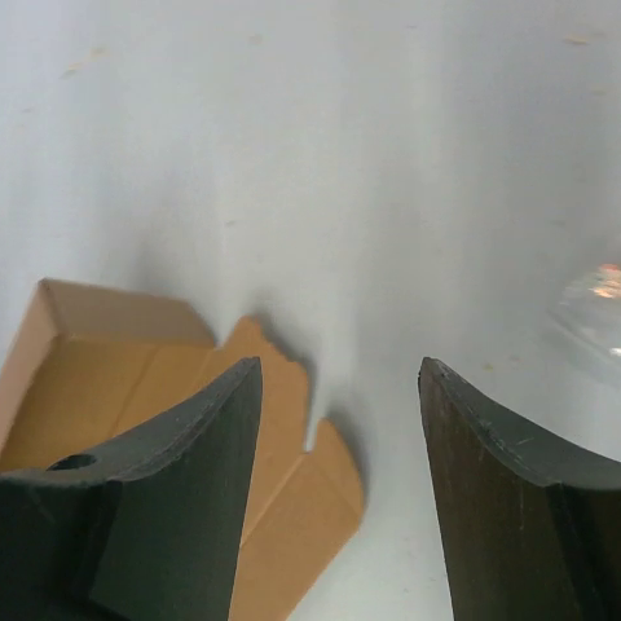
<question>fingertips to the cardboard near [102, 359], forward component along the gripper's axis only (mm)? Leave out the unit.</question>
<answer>68</answer>
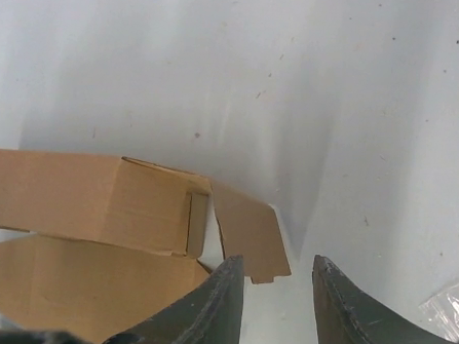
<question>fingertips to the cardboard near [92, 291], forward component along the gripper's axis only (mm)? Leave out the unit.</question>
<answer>81</answer>
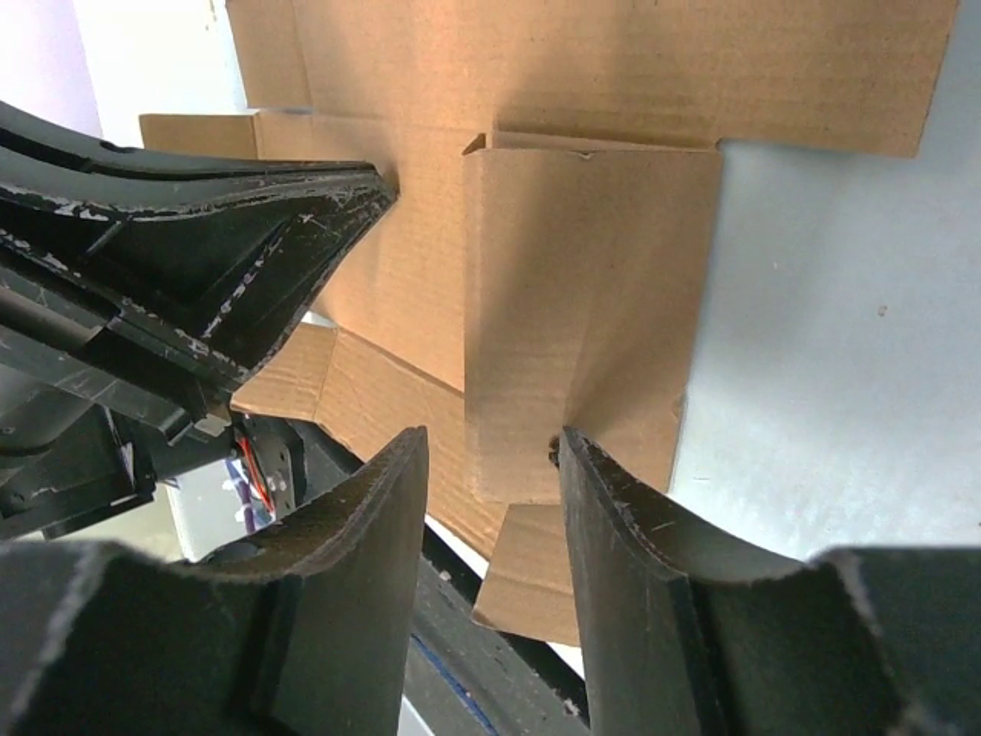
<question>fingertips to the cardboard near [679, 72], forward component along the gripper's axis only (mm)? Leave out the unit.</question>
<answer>42</answer>
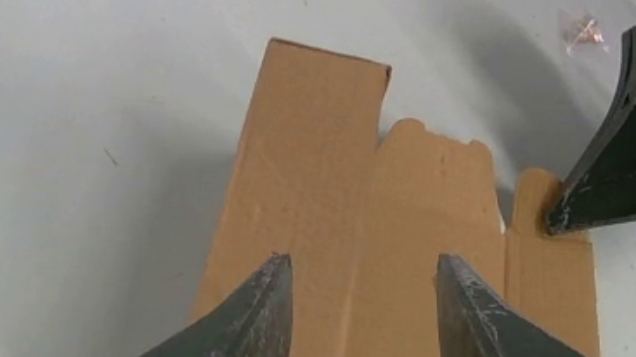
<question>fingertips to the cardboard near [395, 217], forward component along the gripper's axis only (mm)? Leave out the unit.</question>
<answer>128</answer>
